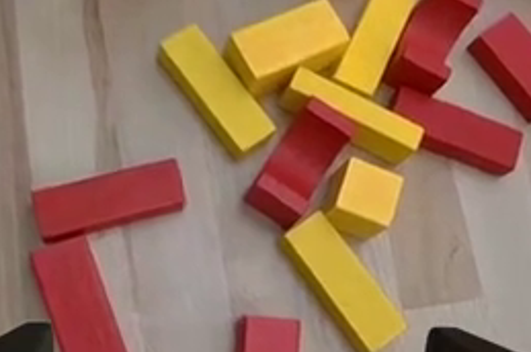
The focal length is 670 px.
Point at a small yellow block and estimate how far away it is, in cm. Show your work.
Position in the image: (298, 37)
Opposite edges: (235, 69), (341, 24)
Size in pixels = √((341 − 235)² + (69 − 24)²) = 115 px
Physical size ≈ 6.4 cm
Distance from the camera = focal length × physical size ÷ size in pixels = 670 × 6.4 ÷ 115 = 37.3 cm
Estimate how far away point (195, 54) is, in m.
0.359
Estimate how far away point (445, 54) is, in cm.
38.2
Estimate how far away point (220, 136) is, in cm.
35.9
